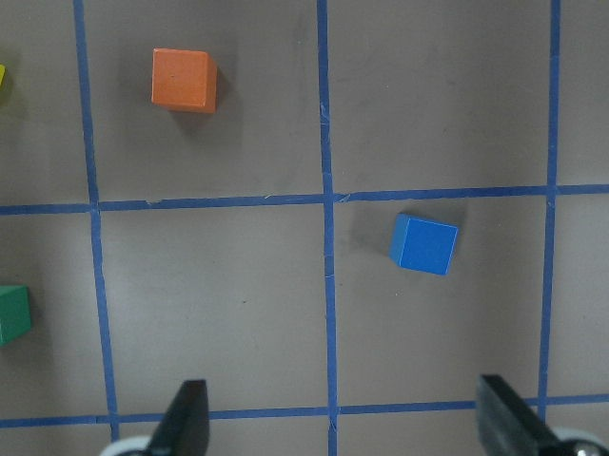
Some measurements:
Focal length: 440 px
- lateral gap from the jaws to the blue block: 9.9cm to the right
- forward gripper travel left to the blue block: 26.6cm
- Cam view up-or-down from the tool axis for the blue block: Up
